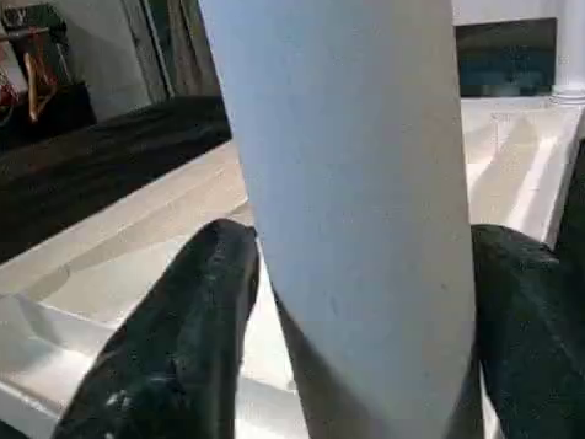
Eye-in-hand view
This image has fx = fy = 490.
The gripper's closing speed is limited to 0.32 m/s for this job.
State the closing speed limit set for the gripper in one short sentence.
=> The gripper's closing speed limit is 0.32 m/s.
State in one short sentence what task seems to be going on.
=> The gripper seems to be grasping or handling an upright post over a white panel, perhaps to fit or remove it.
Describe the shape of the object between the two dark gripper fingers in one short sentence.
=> It is a long, round cylinder.
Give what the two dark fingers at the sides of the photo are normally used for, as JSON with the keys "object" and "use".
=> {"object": "gripper fingers", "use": "grasping and holding objects"}
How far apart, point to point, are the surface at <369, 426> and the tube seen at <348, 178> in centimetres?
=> 3.7
